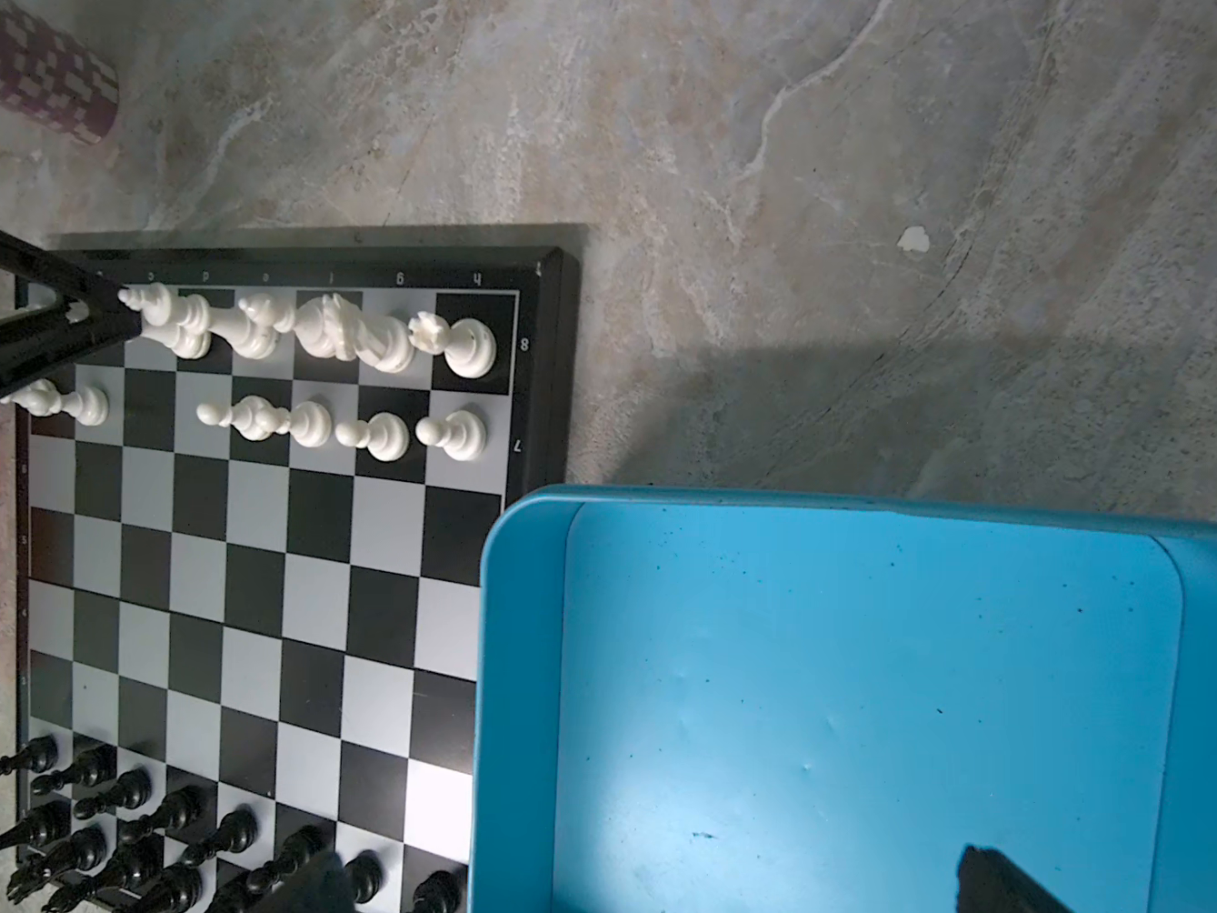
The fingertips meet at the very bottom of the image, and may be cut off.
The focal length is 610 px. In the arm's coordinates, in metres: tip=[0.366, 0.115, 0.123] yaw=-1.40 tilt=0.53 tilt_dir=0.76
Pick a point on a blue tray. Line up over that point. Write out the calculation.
Blue tray: pixel (841, 706)
Where the gripper would land: (750, 688)
Error right in the picture: about 0.029 m
Error up in the picture: about -0.004 m
Picture right, in the arm's axes = (cos(yaw), sin(yaw)) = (cos(-1.40), sin(-1.40)) = (0.170, -0.985)
Picture up, in the arm's axes = (-sin(yaw), cos(yaw)) = (0.985, 0.170)
Move = error right * picture right + error up * picture up = 0.029 * (0.170, -0.985) + (-0.004) * (0.985, 0.170) = (0.001, -0.029) m
Target = tip + move = (0.366, 0.115) + (0.001, -0.029) = (0.367, 0.086) m
Length of the move = sqrt(0.001^2 + (-0.029)^2) = 0.029 m
Already lined up (within 0.02 m)? 0.029 >= 0.02, so no
